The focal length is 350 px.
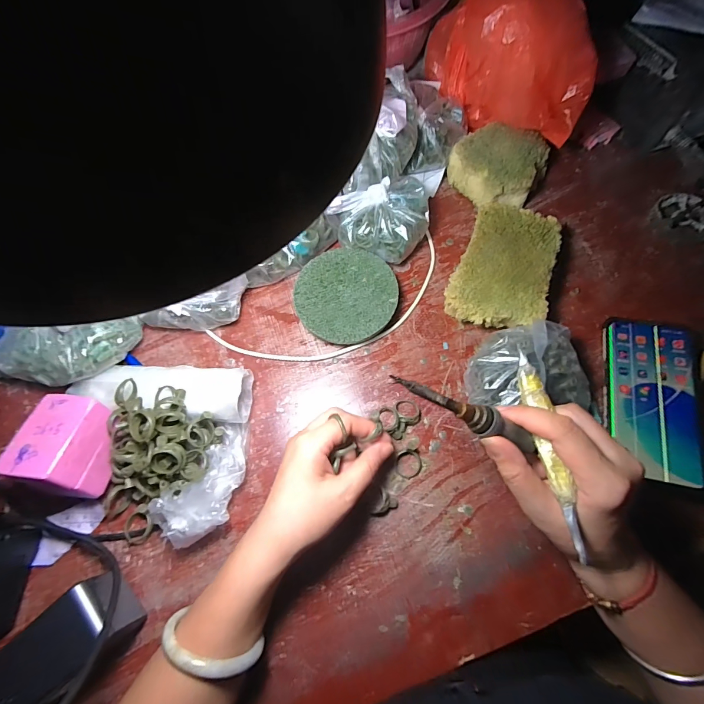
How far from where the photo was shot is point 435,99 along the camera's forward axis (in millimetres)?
411

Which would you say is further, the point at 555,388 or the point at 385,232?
the point at 385,232

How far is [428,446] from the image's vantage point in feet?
1.103

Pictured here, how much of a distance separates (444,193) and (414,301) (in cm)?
16.2

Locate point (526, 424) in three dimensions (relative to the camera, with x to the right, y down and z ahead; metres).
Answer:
(0.123, 0.052, 0.247)

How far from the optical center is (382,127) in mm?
366

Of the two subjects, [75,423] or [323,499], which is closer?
[323,499]

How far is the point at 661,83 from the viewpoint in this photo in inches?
16.12

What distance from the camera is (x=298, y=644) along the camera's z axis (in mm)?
282

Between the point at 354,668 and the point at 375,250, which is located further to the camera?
the point at 375,250

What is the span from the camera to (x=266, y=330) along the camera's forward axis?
384 millimetres

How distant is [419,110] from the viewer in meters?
0.399

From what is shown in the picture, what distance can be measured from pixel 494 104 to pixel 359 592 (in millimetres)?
519

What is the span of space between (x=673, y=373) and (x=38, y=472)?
0.554 m

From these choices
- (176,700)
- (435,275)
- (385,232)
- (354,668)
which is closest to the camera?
(176,700)

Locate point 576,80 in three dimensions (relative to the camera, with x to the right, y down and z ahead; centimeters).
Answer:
(23.2, -28.0, 36.0)

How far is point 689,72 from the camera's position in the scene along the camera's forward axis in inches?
15.38

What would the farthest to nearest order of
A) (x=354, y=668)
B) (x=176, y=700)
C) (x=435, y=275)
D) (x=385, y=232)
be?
(x=435, y=275) > (x=385, y=232) > (x=354, y=668) > (x=176, y=700)

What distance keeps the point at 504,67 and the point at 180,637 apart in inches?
21.92

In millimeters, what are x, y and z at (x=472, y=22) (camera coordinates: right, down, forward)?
(118, -323, 342)

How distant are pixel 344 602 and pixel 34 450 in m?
0.275

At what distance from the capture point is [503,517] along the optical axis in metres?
0.313

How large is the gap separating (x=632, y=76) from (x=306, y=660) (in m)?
0.719
